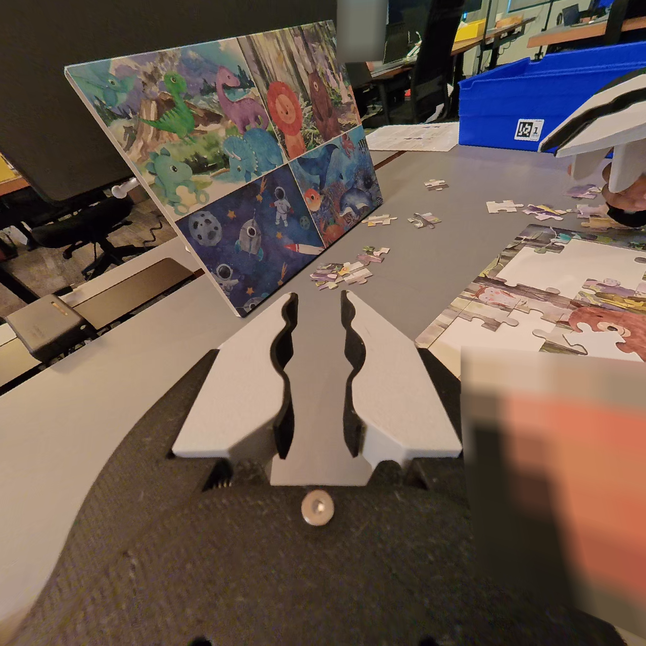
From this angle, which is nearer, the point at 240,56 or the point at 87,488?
the point at 87,488

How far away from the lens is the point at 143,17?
237 mm

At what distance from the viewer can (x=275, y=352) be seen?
0.09m

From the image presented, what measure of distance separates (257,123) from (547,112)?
0.46 m

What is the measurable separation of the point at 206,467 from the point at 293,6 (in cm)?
49.3

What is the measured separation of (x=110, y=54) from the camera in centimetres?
22.5

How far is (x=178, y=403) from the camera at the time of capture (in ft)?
0.24

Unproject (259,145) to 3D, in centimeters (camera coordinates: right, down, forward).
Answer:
(-6.7, -18.7, 28.5)

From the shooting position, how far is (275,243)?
0.31 meters

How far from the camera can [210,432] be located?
68 mm

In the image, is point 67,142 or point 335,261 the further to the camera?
point 335,261

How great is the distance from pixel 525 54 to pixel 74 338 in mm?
6216

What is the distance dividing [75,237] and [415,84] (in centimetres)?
229.0

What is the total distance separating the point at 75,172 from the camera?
0.705 feet

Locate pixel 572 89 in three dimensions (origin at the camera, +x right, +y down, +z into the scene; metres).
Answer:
(0.359, -0.335, 0.389)

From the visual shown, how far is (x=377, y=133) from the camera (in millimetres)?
762

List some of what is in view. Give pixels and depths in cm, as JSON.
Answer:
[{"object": "propped reference picture board", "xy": [244, 157], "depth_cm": 27.6}, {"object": "blue bin", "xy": [559, 91], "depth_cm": 40.1}, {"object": "paper sheet", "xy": [412, 134], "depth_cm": 68.9}]

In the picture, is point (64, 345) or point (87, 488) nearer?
point (87, 488)
